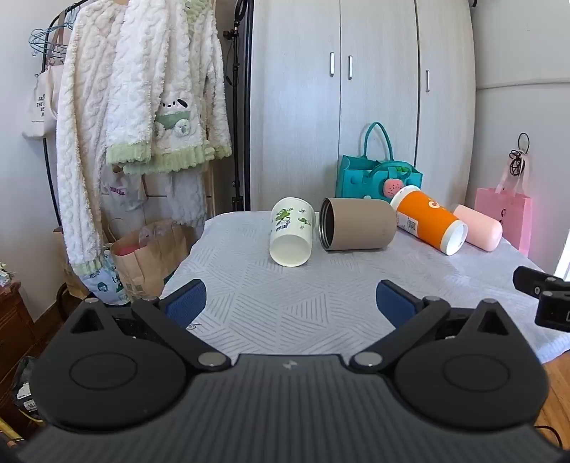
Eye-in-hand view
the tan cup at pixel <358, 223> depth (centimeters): 35.4
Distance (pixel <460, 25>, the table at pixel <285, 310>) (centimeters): 141.9
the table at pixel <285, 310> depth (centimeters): 26.2
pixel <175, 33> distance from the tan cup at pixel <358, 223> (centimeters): 67.0
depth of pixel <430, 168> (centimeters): 105.4
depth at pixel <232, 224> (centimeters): 46.4
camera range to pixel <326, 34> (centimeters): 83.2
